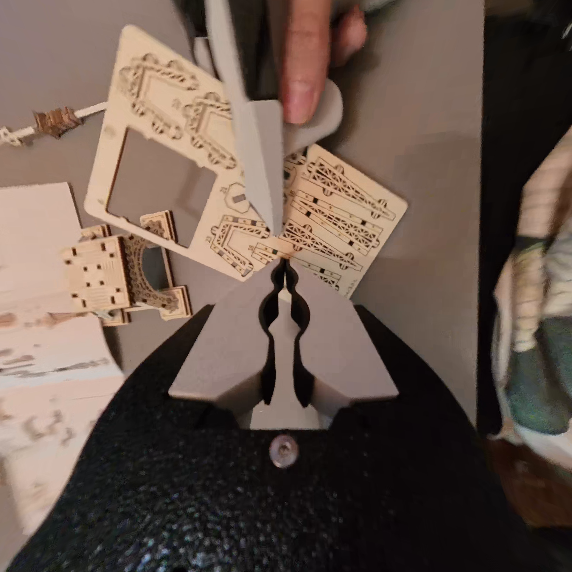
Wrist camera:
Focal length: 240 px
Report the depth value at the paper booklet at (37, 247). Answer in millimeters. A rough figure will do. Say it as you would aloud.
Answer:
One hundred ninety-four millimetres
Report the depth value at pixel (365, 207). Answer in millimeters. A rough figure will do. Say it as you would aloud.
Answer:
One hundred forty-eight millimetres
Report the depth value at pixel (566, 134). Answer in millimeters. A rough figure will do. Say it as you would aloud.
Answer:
One hundred sixty-five millimetres
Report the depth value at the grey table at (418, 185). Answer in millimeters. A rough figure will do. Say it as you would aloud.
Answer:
One hundred fifty-two millimetres
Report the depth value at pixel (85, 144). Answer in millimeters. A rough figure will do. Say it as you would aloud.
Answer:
One hundred ninety-one millimetres
